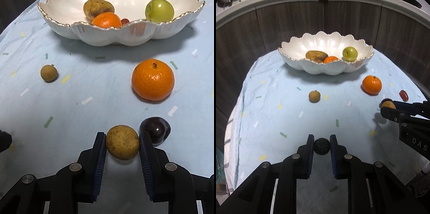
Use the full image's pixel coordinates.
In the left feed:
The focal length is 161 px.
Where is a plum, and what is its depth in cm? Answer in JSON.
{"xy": [155, 127], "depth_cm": 13.5}
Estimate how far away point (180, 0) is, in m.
0.26
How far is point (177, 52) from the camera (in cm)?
22.0
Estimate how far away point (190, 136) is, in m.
0.15
